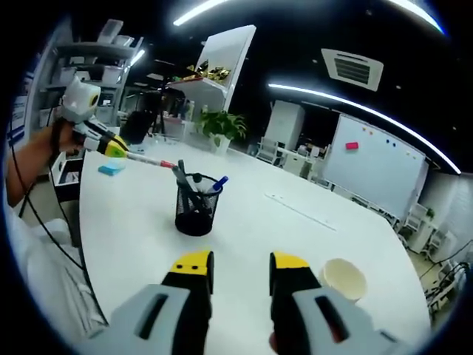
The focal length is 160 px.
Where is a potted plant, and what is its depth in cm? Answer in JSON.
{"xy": [222, 126], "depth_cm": 95.8}
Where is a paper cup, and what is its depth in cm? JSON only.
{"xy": [338, 274], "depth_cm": 14.4}
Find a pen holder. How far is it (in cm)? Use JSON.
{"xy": [196, 207], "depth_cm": 25.8}
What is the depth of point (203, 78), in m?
0.997
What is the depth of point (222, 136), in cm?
100.0
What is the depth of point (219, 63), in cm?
125.4
